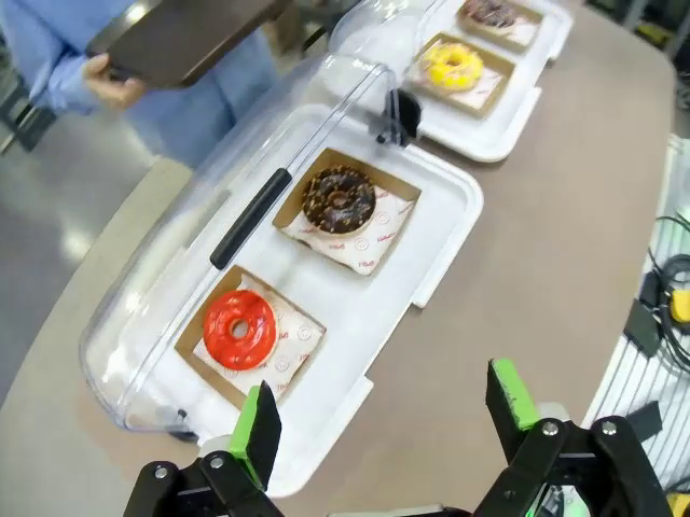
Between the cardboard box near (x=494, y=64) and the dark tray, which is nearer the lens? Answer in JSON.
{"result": "dark tray"}
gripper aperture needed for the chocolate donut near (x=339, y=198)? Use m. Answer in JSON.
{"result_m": 0.090}
